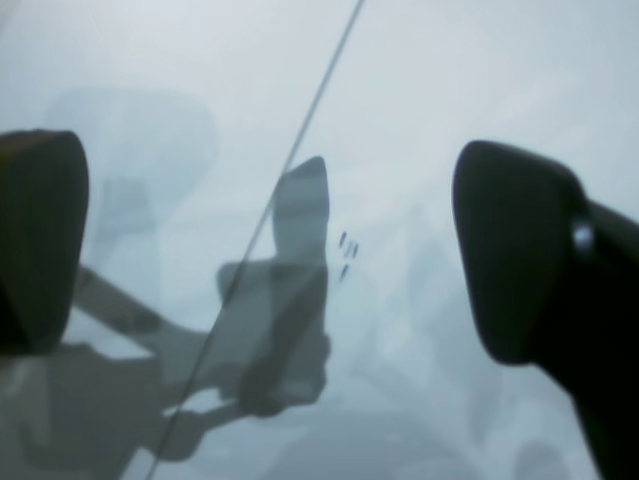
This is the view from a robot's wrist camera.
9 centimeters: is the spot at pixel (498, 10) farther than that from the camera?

Yes.

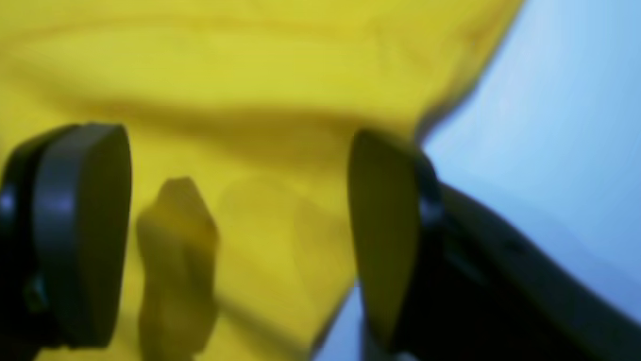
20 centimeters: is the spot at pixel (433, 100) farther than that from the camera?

No.

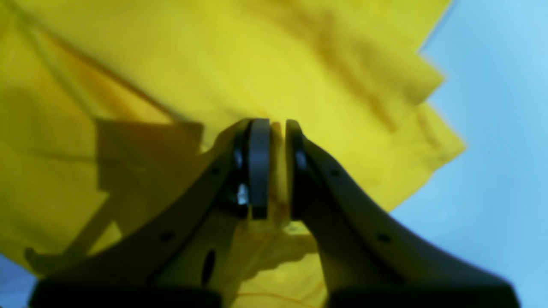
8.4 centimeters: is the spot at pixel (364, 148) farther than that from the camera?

Yes.

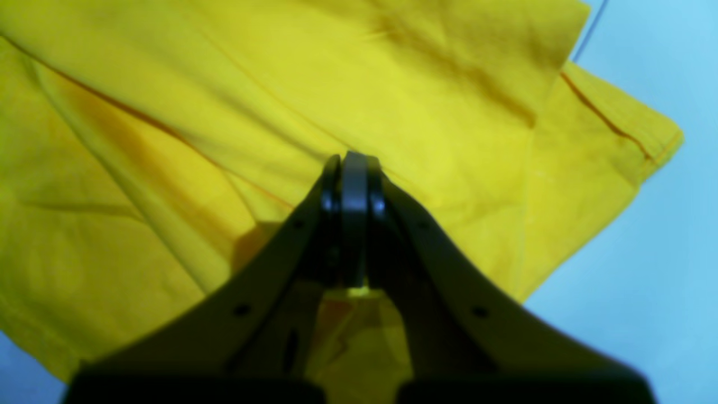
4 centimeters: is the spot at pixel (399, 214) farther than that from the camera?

Yes.

